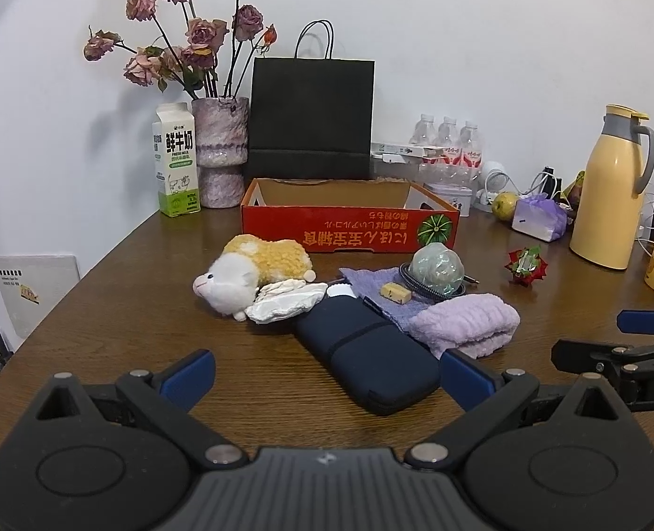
Operator: The spot at [336, 496] and the flower vase at pixel [219, 154]: how much farther off is the second one, in cm?
Robot: 61.9 cm behind.
Operator: The white crumpled packet at pixel [285, 303] and the black paper bag at pixel [312, 119]: how much farther off is the second one, in cm?
Robot: 35.2 cm behind.
Operator: Please report the distance between the lens and the yellow-white plush toy at pixel [254, 272]. (in cm)
Robot: 36.1 cm from the camera.
Operator: The folded lilac towel at pixel [466, 323] is how far from the milk carton at pixel [177, 158], in cm?
Robot: They're about 60.4 cm apart.
Operator: Please report the distance between the lens and the spot at [62, 75]. (in cm)
Robot: Maybe 63.5 cm.
Operator: What margin of depth does the open red cardboard box at pixel [351, 229] have over the navy pouch at pixel [367, 356], in cm?
Robot: The open red cardboard box at pixel [351, 229] sits 23.9 cm further back.
Operator: Measured from the camera, is the folded lilac towel at pixel [466, 323] farther than the red ornament at pixel [524, 264]? (yes/no)
Robot: no
Operator: Looking at this photo, is the yellow thermos at pixel [609, 186] or the milk carton at pixel [177, 158] farther from where the picture was taken?
Robot: the milk carton
